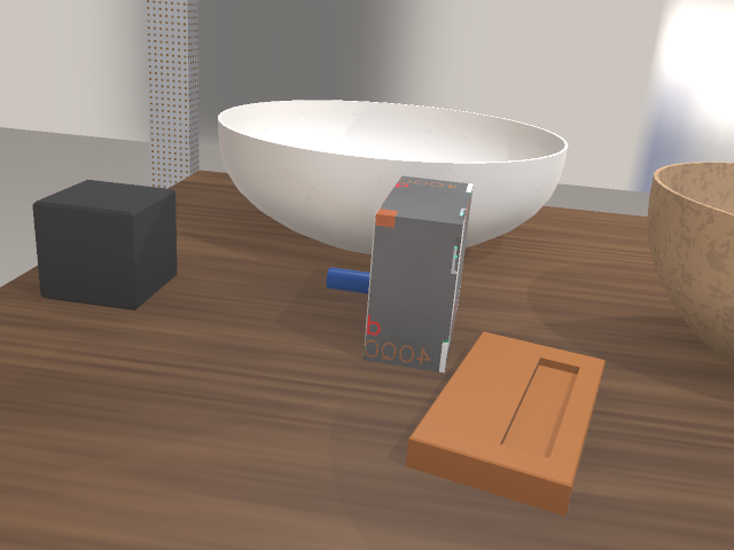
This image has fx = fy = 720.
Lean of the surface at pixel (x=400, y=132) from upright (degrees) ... 14
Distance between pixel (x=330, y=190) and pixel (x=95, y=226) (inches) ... 4.2
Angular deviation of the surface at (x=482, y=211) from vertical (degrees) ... 19
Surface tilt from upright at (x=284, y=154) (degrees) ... 1
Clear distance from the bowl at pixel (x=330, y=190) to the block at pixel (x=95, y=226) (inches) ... 1.7
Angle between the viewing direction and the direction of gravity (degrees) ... 69
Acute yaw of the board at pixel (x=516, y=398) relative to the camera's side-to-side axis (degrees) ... 67
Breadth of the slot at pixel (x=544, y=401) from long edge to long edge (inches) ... 0.6
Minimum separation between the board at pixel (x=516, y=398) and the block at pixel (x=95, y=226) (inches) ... 5.5
